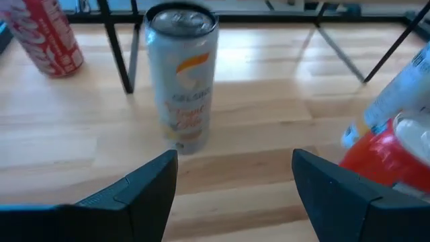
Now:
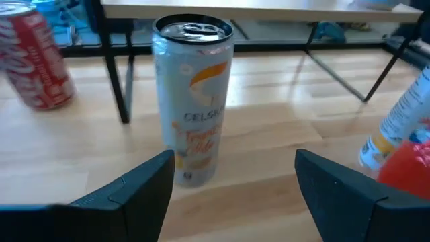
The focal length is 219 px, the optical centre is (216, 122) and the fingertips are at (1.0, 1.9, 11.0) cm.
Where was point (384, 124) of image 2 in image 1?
[368, 109]
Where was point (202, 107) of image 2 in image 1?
[188, 90]
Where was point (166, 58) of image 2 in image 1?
[155, 48]
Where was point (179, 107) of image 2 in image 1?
[168, 90]
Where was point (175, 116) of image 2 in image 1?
[165, 97]
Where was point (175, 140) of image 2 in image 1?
[167, 116]
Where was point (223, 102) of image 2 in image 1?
[209, 85]
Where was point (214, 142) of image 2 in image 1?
[202, 119]
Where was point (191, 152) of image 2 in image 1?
[181, 126]
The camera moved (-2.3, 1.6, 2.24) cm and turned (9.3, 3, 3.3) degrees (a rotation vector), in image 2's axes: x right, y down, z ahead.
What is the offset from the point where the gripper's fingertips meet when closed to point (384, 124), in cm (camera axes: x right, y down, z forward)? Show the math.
In image 1: (368, 109)
Lens distortion: small
Corrected for the turn = (368, 109) rotated by (-9.3, -3, -3.3) degrees = (352, 136)
Parallax in x = 352 - 384 = -32 px
Pixels from centre = 352 - 216 = 136 px
Depth = (focal length × move right - pixels from centre × move ahead) / parallax = (219 × (-2.3) - 136 × 2.24) / (-32) = (-503.7 - 304.64) / (-32) = -808.34 / (-32) = 25.3 cm
Right of the camera ≈ 19.7 cm
Down from the camera ≈ 0.1 cm
Offset = (right, down, depth) - fingertips = (19.7, 0.1, 25.3) - (1.0, 1.9, 11.0) = (18.7, -1.8, 14.3) cm
Would the fingertips close on that exact spot? no
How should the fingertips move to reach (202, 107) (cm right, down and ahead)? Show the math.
In image 1: (188, 90)
Lens distortion: small
Corrected for the turn = (188, 90) rotated by (-9.3, -3, -3.3) degrees = (176, 128)
Parallax in x = 176 - 202 = -26 px
Pixels from centre = 176 - 216 = -40 px
Depth = (focal length × move right - pixels from centre × move ahead) / parallax = (219 × (-2.3) - (-40) × 2.24) / (-26) = (-503.7 - (-89.6)) / (-26) = -414.1 / (-26) = 15.9 cm
Right of the camera = (x - centre x) × depth / focal length = (202 - 216) × 15.9 / 219 = -1.0 cm
Down from the camera = (y - centre y) × depth / focal length = (107 - 122) × 15.9 / 219 = -1.1 cm
Offset = (right, down, depth) - fingertips = (-1.0, -1.1, 15.9) - (1.0, 1.9, 11.0) = (-2.0, -3.0, 4.9) cm
Would the fingertips close on that exact spot? no
